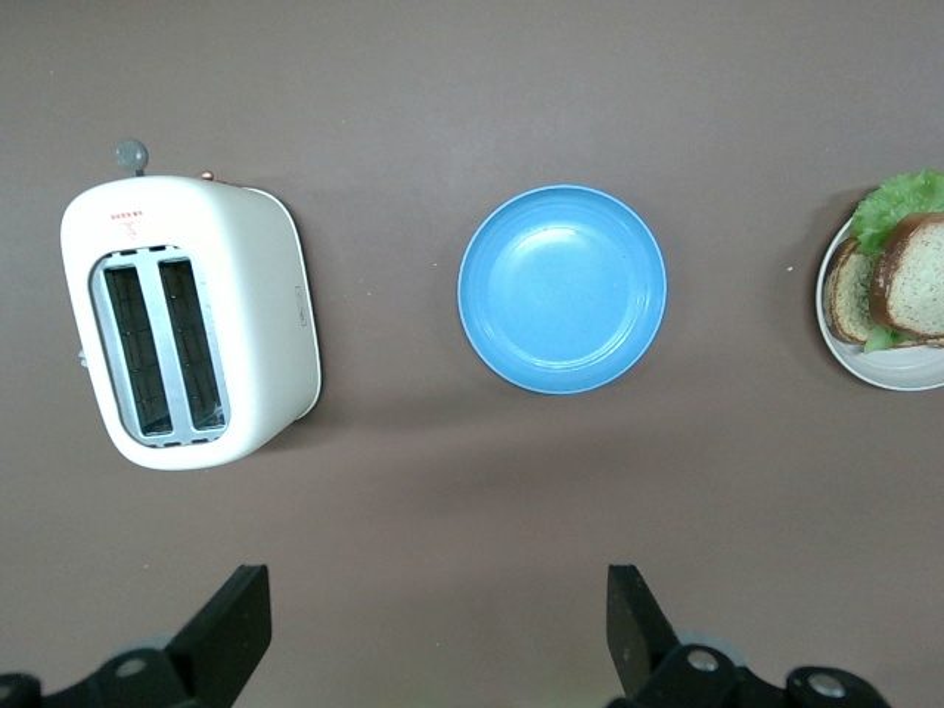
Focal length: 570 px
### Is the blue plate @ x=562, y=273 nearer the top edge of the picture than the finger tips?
yes

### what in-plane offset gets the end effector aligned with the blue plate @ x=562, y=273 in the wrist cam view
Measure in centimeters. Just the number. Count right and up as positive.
(9.3, 11.1)

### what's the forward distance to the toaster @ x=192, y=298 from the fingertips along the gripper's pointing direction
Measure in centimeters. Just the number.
28.2

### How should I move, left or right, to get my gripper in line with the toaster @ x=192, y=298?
left

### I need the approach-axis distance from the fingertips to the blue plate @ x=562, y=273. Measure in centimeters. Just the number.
40.5

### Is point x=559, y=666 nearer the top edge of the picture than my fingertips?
no

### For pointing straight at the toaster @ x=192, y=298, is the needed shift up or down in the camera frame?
up

